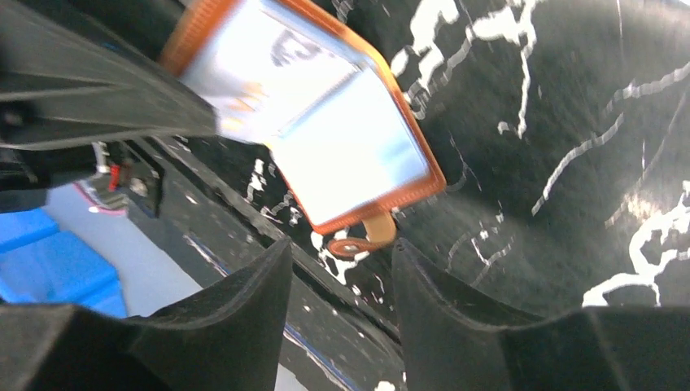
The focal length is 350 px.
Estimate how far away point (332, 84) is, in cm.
17.4
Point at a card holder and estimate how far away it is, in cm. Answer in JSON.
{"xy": [341, 136], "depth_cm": 19.3}
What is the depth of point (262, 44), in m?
0.145
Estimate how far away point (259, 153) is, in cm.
25.6
